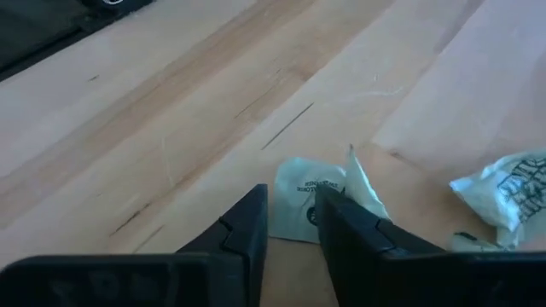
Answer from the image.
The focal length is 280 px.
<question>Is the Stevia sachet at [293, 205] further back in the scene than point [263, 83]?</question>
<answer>no</answer>
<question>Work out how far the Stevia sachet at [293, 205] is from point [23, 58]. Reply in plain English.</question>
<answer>The direct distance between the Stevia sachet at [293, 205] and point [23, 58] works out to 19.2 cm.</answer>
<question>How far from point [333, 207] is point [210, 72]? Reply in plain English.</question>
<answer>The Euclidean distance from point [210, 72] to point [333, 207] measures 10.9 cm.</answer>
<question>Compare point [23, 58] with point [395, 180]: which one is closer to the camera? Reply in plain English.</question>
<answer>Between point [23, 58] and point [395, 180], the one closer to the camera is point [395, 180].</answer>
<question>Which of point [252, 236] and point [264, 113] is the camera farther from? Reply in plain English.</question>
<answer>Of the two, point [252, 236] and point [264, 113], the farther is point [264, 113].</answer>
